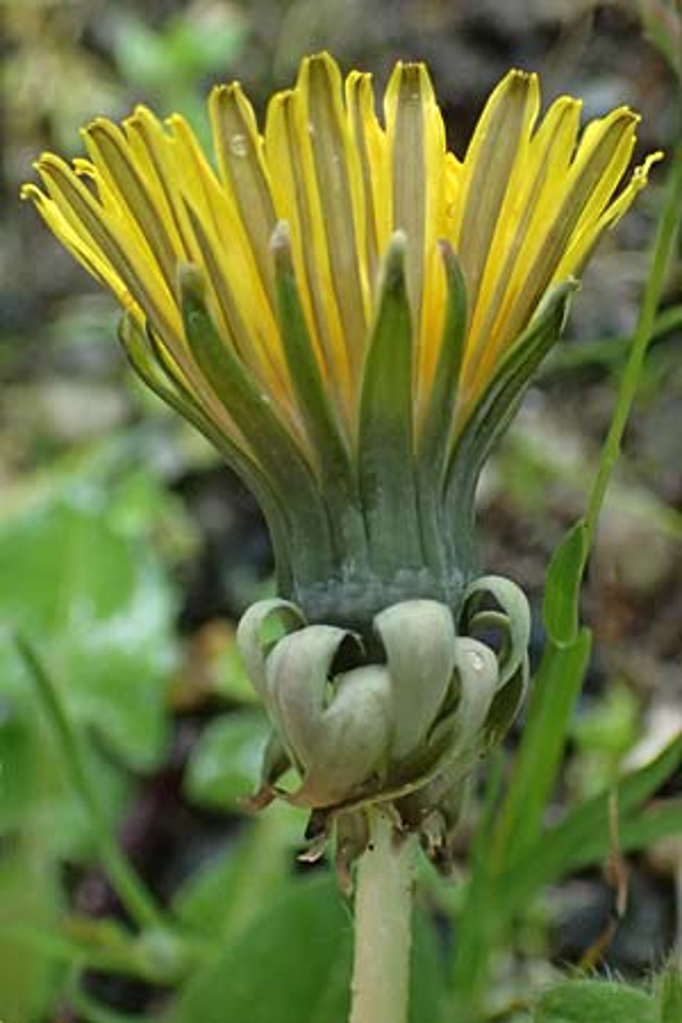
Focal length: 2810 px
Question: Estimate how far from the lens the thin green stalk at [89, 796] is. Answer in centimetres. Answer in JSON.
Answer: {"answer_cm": 18.5}

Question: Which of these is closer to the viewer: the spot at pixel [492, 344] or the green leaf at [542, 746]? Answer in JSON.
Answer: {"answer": "spot at pixel [492, 344]"}

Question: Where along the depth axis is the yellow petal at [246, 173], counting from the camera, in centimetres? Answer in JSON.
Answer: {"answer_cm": 14.1}

